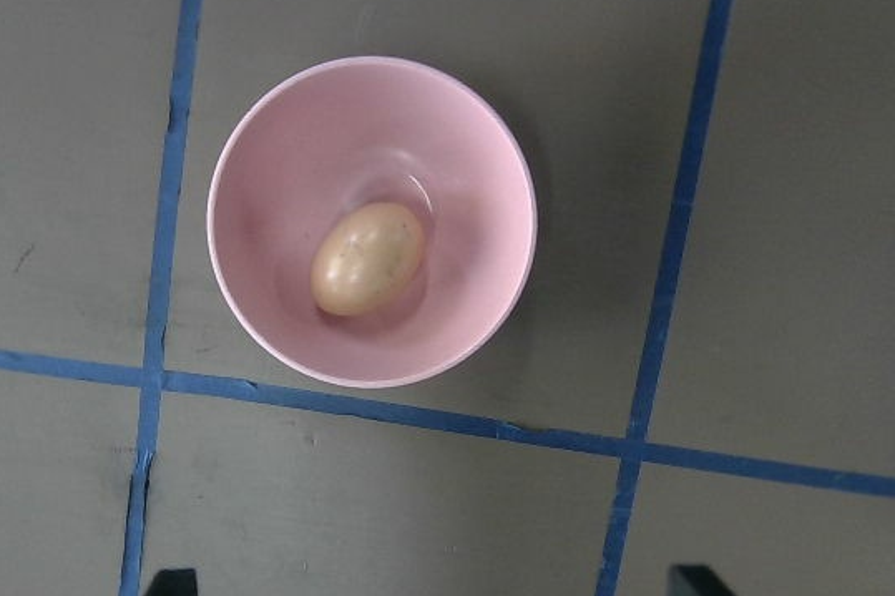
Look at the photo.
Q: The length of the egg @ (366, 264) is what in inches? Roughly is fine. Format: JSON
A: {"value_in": 2}
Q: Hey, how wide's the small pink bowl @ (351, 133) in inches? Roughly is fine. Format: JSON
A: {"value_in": 5}
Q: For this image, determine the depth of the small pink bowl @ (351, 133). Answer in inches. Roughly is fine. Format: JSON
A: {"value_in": 14}
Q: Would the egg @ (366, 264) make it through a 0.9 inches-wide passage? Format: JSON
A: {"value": false}
